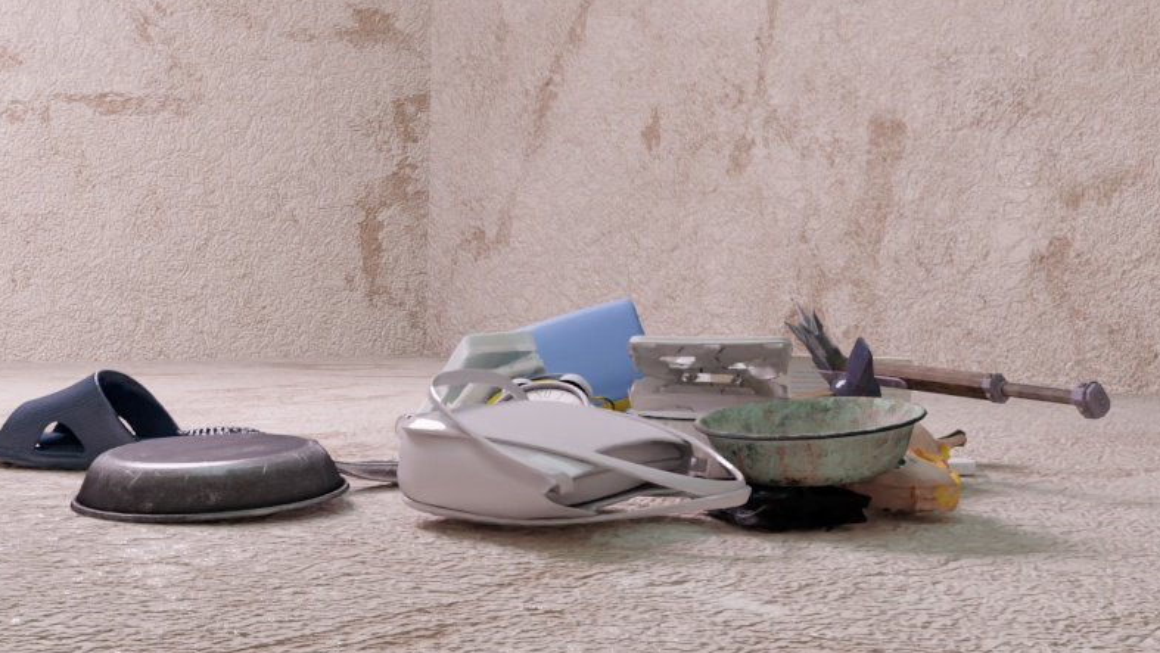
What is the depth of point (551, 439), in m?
0.843
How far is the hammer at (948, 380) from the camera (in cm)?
114.6
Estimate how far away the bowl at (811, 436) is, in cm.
93.1
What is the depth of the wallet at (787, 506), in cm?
92.8
